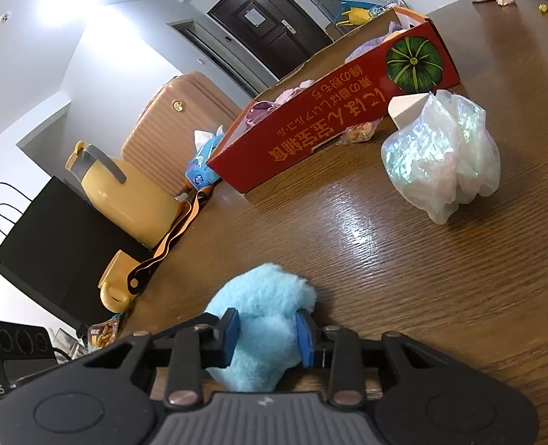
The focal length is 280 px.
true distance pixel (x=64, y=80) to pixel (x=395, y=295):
407 centimeters.
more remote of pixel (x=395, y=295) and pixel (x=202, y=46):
Pixel (x=202, y=46).
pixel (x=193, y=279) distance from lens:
34 centimeters.
